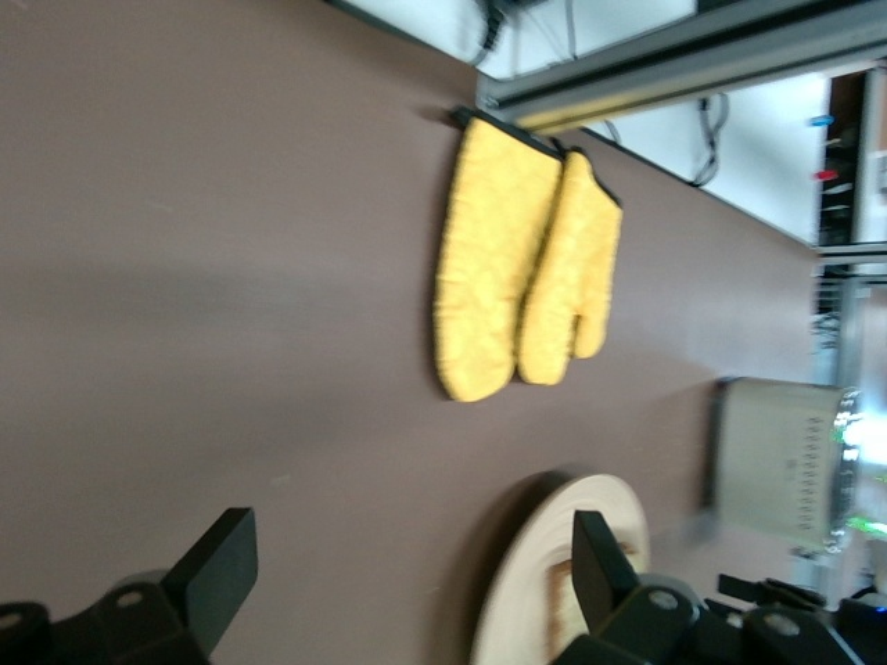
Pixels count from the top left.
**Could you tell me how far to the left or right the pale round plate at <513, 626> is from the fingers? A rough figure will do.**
7 centimeters to the right

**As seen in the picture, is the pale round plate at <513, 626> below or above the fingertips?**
Below

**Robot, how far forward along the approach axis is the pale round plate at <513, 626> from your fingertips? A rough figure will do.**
About 33 centimeters

